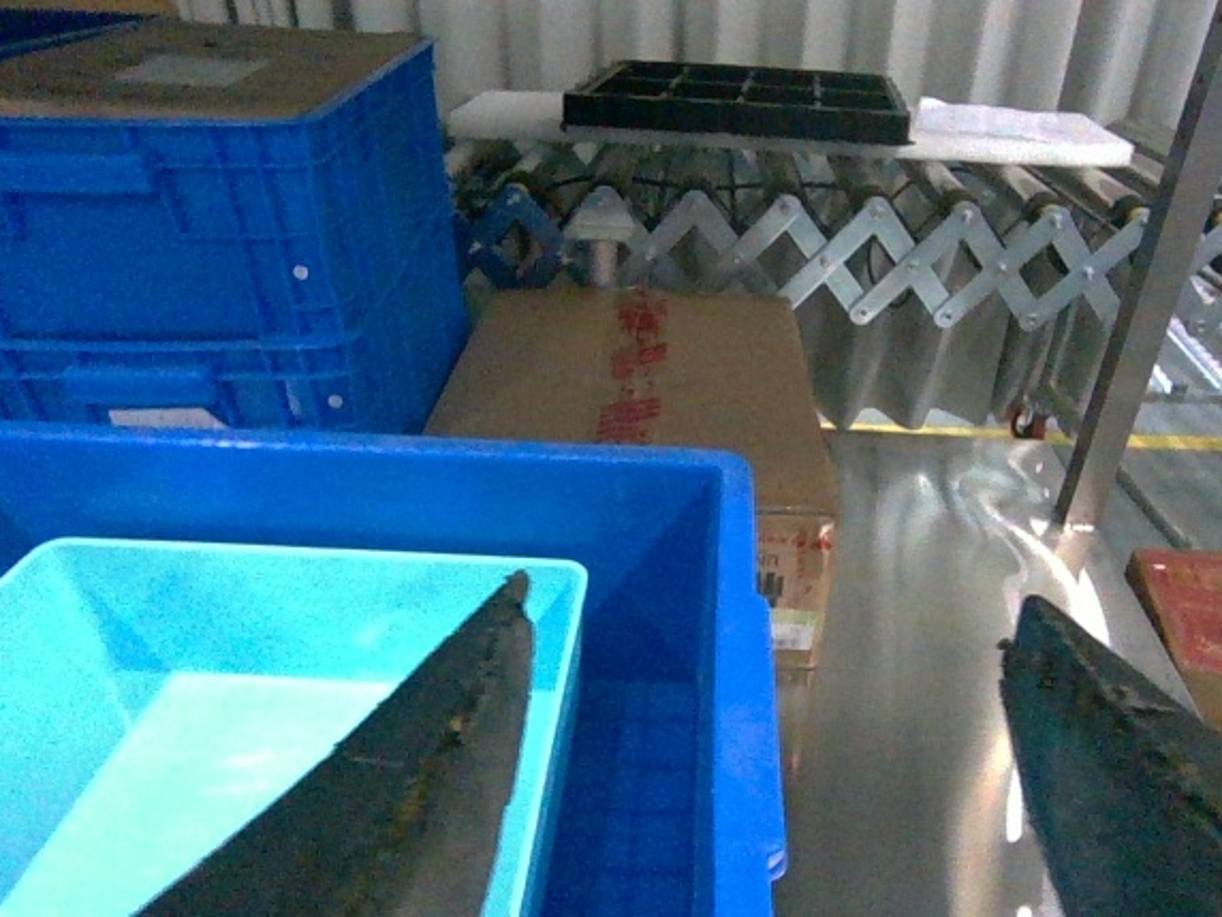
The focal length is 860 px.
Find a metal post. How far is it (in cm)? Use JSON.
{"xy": [1154, 236], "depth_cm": 81.9}
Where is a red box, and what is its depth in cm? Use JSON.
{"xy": [1218, 608], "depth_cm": 96.8}
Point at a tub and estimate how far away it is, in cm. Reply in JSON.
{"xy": [184, 685], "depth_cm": 53.2}
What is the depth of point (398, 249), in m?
0.748
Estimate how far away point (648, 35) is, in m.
1.569
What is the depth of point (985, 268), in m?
1.082
